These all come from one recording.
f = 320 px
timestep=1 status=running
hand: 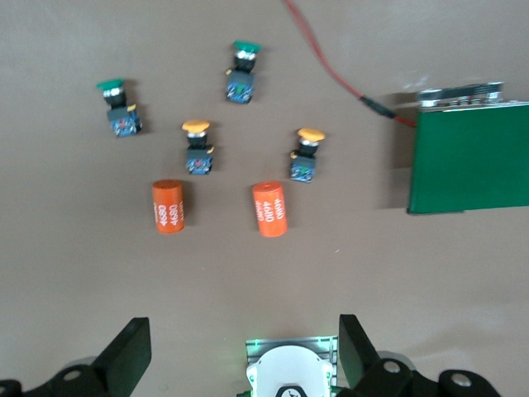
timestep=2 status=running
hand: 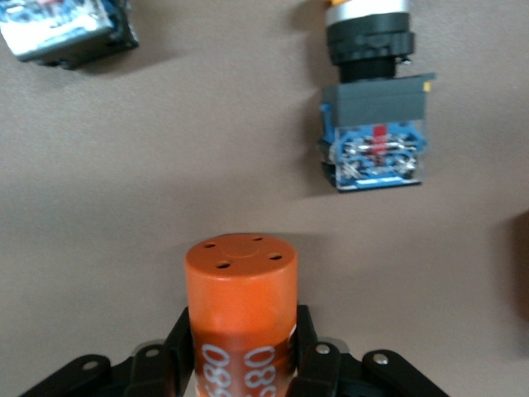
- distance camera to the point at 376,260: 6.2 inches
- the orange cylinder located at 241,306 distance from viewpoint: 4.4 inches
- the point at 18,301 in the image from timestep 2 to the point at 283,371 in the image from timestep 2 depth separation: 1.1 inches
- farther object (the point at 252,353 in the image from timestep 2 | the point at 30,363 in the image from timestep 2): the point at 30,363 in the image from timestep 2
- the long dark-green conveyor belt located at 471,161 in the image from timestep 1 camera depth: 17.4 inches
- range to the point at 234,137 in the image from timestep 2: 5.5 inches
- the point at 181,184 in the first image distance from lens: 20.2 inches
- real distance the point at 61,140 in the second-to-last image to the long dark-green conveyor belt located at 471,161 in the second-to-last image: 24.2 inches
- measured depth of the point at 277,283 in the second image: 4.6 inches
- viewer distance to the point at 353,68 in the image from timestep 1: 18.1 inches
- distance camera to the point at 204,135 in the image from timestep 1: 18.8 inches
